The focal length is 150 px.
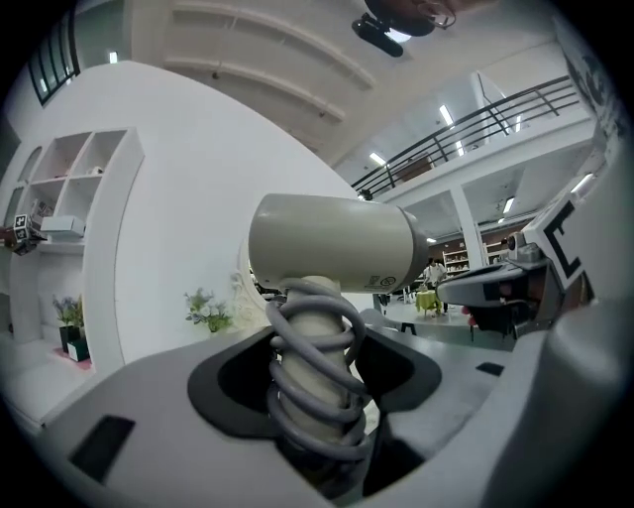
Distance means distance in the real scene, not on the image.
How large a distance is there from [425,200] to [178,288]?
137.62 inches

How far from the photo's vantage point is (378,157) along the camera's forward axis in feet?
14.056

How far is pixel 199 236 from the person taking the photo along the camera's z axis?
0.655m

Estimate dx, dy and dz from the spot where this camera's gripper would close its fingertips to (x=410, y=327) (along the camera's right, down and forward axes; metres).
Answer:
(0.838, 0.605, 1.024)

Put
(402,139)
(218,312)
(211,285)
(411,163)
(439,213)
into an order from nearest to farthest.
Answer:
(218,312) → (211,285) → (411,163) → (439,213) → (402,139)

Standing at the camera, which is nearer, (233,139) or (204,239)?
(204,239)

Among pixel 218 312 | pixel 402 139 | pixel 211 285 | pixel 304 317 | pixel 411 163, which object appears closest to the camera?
pixel 304 317

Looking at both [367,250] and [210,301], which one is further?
[210,301]

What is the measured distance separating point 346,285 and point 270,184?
1038 millimetres

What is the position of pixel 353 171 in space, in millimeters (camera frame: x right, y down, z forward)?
(1418, -3186, 5213)

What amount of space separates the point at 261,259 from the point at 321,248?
1.36 inches

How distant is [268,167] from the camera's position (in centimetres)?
95.7

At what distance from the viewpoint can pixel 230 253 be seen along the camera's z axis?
73.3cm

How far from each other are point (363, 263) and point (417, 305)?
465.9 cm

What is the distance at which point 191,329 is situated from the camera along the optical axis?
548mm

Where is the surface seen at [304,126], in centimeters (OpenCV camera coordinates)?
(-35.7, -402.1, 386.2)

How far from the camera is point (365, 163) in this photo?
474.7 centimetres

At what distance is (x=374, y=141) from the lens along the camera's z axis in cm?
379.3

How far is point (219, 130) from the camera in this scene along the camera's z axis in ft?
2.539

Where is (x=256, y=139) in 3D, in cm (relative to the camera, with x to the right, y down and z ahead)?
(-45.8, -88.0, 93.6)

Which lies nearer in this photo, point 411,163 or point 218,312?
point 218,312

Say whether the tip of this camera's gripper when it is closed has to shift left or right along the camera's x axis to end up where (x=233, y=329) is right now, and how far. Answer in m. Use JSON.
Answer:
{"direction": "left", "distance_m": 0.424}

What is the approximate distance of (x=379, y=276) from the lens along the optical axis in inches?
3.46

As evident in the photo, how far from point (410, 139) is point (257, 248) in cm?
585.6

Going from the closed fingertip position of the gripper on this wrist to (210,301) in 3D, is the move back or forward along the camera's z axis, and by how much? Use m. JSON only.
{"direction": "forward", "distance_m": 0.445}

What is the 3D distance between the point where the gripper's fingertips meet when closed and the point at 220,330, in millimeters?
735

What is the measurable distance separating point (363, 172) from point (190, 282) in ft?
20.224
